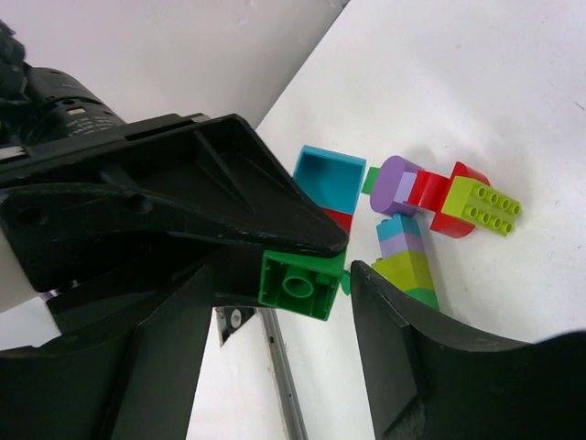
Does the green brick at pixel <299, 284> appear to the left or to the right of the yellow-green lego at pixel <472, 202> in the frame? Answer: left
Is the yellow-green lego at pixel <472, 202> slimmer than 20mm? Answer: no
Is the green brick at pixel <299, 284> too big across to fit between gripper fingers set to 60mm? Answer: no
